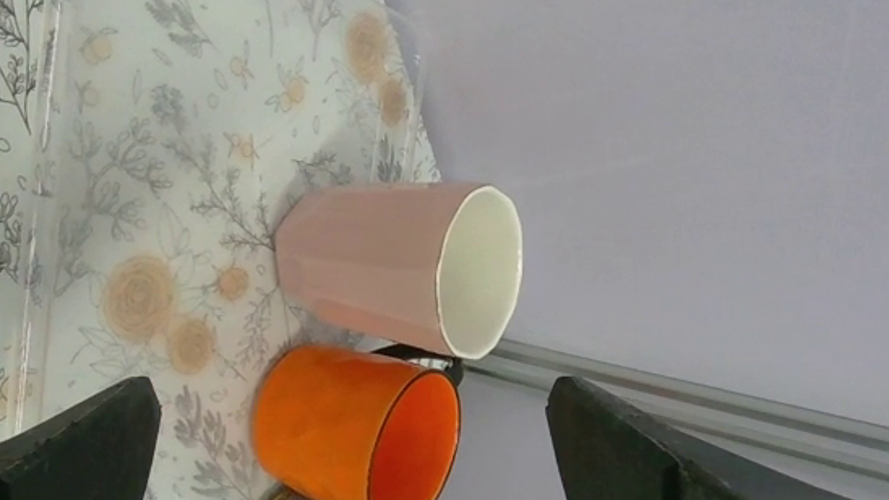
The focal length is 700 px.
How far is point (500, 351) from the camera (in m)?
0.610
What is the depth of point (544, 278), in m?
0.530
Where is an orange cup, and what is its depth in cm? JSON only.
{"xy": [356, 411], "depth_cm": 34.5}
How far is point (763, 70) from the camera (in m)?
0.338
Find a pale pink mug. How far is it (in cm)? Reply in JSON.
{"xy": [398, 252], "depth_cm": 31.1}
